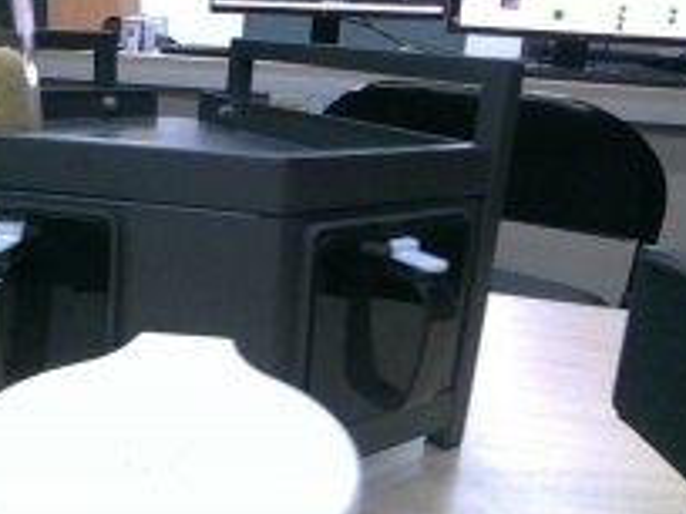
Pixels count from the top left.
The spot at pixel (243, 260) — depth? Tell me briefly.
20.9 centimeters, roughly.
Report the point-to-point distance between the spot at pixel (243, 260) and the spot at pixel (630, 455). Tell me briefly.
It comes to 21.1 centimeters.
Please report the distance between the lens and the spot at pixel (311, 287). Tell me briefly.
It's 21.7 centimeters away.
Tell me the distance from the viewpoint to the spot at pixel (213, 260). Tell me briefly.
About 21.1 centimeters from the camera.
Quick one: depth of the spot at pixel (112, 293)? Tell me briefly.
The depth is 21.5 centimeters.
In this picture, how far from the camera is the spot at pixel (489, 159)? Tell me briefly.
Its depth is about 27.2 centimeters.
